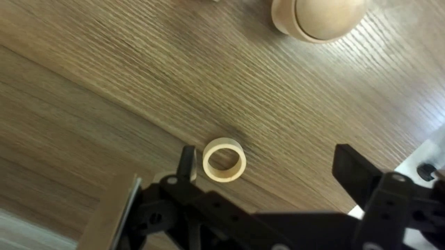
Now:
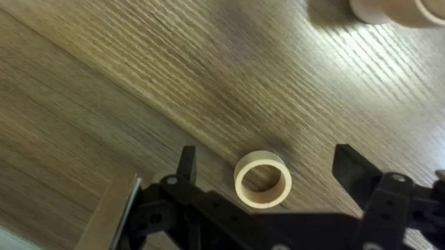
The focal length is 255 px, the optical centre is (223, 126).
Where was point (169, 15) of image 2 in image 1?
[137, 40]
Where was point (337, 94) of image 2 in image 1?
[273, 89]
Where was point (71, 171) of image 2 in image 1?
[73, 168]
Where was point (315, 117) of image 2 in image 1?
[260, 108]
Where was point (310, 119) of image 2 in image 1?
[256, 110]
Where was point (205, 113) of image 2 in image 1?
[174, 112]
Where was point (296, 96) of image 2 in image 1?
[242, 93]
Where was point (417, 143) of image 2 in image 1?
[340, 121]
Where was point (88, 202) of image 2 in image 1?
[89, 191]
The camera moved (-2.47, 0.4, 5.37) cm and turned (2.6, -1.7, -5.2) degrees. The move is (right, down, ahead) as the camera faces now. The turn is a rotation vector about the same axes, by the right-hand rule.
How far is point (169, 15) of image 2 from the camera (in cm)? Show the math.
Match in image 1: (137, 40)
Lens distortion: small
With the camera's turn undone = (137, 40) rotated by (-2.6, 1.7, 5.2) degrees = (154, 47)
Disparity in y = 47 − 15 = 32 px
Pixels from centre = 47 − 126 = -79 px
Depth = (focal length × move down − pixels from centre × move ahead) / disparity = (255 × 0.4 − (-79) × 5.37) / 32 = (102 − (-424.23)) / 32 = 526.23 / 32 = 16.4 cm
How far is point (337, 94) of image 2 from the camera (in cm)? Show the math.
Match in image 1: (273, 89)
Lens distortion: small
With the camera's turn undone = (273, 89) rotated by (-2.6, 1.7, 5.2) degrees = (283, 106)
Disparity in x = 283 − 337 = -54 px
Pixels from centre = 283 − 223 = 60 px
Depth = (focal length × move right − pixels from centre × move ahead) / disparity = (255 × (-2.47) − 60 × 5.37) / (-54) = (-629.85 − 322.2) / (-54) = -952.05 / (-54) = 17.6 cm
